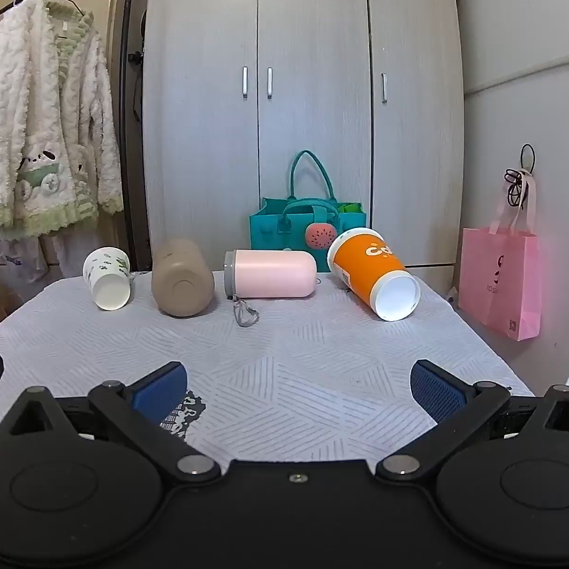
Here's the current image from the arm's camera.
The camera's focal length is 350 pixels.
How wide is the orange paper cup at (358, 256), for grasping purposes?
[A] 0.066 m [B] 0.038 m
A

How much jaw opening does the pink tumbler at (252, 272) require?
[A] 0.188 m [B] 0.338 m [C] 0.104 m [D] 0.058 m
D

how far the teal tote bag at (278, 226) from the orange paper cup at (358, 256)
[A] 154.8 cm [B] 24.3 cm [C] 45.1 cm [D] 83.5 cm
C

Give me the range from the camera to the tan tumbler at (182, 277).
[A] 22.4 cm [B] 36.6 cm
B

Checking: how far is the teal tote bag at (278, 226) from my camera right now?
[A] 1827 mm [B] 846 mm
B

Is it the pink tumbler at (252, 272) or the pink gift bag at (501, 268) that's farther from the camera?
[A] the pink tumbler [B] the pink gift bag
B

